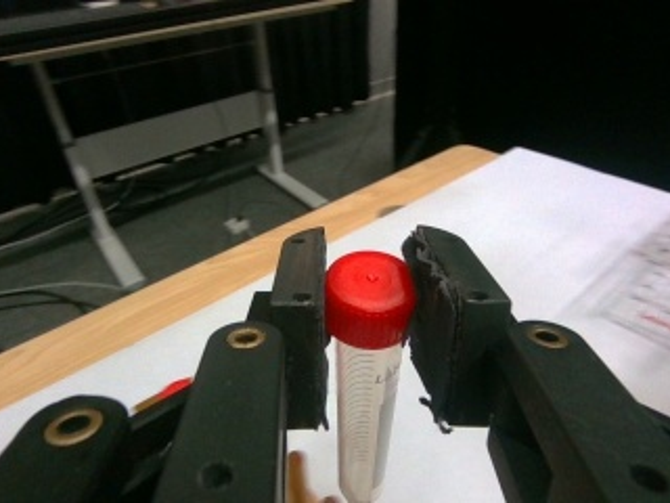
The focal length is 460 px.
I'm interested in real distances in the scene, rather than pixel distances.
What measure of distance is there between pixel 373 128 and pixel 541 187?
6.353ft

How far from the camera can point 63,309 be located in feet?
4.573

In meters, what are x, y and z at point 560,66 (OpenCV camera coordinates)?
(0.555, -0.457, 1.126)

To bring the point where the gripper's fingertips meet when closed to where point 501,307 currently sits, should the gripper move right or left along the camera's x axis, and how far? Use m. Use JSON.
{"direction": "right", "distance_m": 0.019}

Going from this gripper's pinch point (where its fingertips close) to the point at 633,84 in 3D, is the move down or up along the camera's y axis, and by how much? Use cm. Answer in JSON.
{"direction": "up", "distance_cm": 36.5}

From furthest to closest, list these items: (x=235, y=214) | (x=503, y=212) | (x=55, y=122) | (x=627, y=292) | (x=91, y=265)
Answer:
(x=235, y=214), (x=91, y=265), (x=55, y=122), (x=503, y=212), (x=627, y=292)

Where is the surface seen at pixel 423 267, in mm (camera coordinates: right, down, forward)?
(17, 3, 89)

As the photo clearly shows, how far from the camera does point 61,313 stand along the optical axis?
1.377m

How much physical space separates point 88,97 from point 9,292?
2.490 feet

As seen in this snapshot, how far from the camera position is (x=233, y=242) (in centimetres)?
162.0

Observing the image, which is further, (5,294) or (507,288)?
(5,294)

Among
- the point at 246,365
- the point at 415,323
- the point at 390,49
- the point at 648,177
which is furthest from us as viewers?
the point at 390,49

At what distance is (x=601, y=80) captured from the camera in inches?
40.92

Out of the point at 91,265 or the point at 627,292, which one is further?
the point at 91,265

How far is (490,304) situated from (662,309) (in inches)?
15.73

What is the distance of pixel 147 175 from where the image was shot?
211.3cm

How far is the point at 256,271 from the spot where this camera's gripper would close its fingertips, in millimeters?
406

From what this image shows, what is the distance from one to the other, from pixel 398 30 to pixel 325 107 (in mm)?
1173

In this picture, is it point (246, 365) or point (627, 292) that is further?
point (627, 292)

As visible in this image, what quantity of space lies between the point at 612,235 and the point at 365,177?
1.523 m

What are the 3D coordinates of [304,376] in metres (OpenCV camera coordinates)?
(-0.005, 0.022, 0.079)

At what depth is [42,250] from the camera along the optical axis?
5.473ft

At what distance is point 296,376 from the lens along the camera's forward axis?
7.8cm

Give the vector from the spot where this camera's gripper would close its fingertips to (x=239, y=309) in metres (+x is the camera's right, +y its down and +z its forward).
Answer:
(-0.098, 0.047, 0.317)

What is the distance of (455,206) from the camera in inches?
22.19

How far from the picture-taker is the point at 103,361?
384 mm
